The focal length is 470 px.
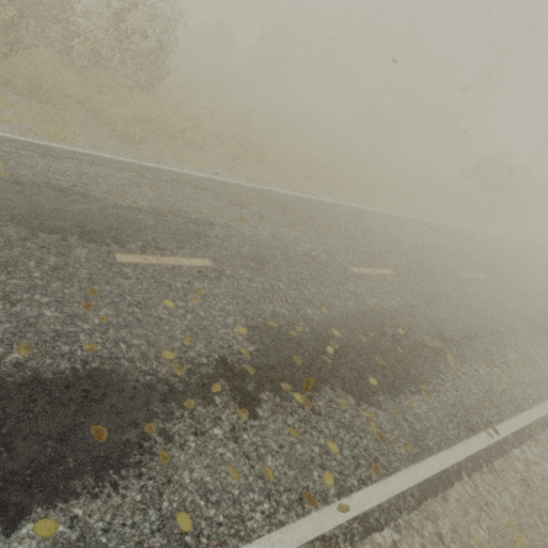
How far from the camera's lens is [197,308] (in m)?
6.00

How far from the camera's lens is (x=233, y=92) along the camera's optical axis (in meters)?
21.7

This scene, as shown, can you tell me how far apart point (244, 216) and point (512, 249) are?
49.7 ft

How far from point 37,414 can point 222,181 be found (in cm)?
758

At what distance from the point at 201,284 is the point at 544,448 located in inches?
231

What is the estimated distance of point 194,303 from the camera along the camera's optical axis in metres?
6.05

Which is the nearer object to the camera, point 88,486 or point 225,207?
point 88,486

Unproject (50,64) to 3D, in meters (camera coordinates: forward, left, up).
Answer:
(12.02, 6.21, 5.80)

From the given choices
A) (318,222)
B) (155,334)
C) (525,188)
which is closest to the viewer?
(155,334)

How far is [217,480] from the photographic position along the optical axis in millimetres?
4304

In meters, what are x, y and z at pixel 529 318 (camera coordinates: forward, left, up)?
(12.54, -6.59, -1.04)

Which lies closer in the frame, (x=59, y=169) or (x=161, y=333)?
(x=161, y=333)

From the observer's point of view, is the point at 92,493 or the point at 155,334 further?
the point at 155,334

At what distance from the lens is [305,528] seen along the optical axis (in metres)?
4.41

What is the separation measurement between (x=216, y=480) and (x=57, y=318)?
7.08 ft

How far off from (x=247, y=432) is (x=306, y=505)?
2.66ft

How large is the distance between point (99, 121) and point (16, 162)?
4330 millimetres

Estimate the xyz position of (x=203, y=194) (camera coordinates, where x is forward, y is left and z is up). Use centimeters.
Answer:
(933, 145, 166)

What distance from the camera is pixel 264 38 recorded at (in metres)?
32.3

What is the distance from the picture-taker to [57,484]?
3.60 m

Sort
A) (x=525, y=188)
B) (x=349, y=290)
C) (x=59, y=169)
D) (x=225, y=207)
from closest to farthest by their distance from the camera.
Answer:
(x=59, y=169) → (x=349, y=290) → (x=225, y=207) → (x=525, y=188)

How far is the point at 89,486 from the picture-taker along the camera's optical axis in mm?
3711
